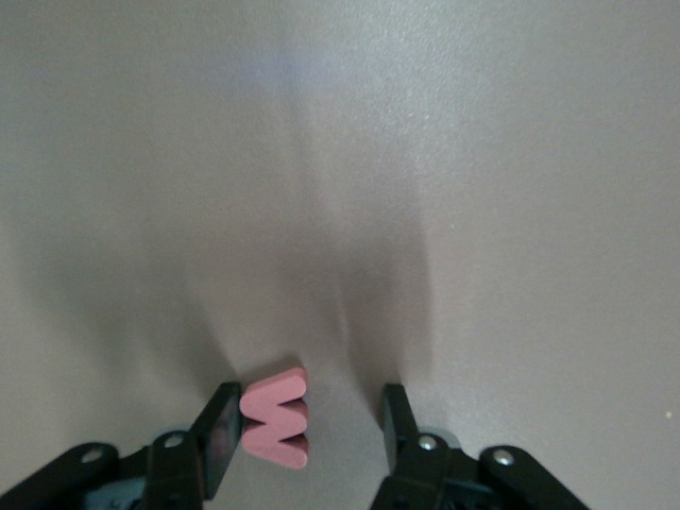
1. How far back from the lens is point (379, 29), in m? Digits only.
0.136
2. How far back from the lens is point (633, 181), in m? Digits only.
0.144
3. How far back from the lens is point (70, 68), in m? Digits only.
0.136
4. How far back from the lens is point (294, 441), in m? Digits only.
0.151
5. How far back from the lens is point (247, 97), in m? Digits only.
0.138
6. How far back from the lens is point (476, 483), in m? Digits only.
0.104
